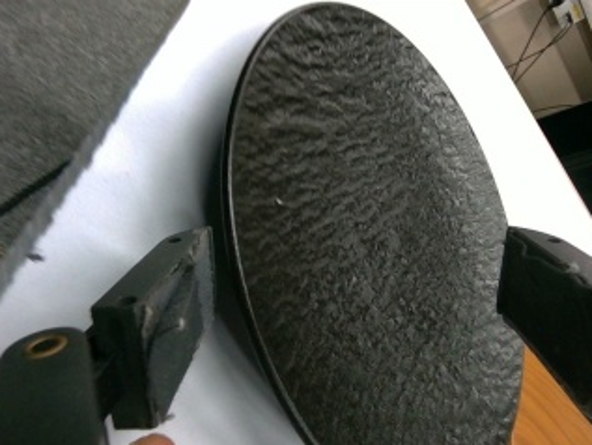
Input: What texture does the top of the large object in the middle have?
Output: rough, rippled, stone-like
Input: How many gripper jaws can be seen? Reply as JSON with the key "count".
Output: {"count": 2}
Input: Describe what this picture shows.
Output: A black plate-like object with a bumpy surface sits on a white surface between the dark jaws of a gripper, with grey fabric-like material at the upper left.
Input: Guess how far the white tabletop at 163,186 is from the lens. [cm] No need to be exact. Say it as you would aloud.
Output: Twelve centimetres.
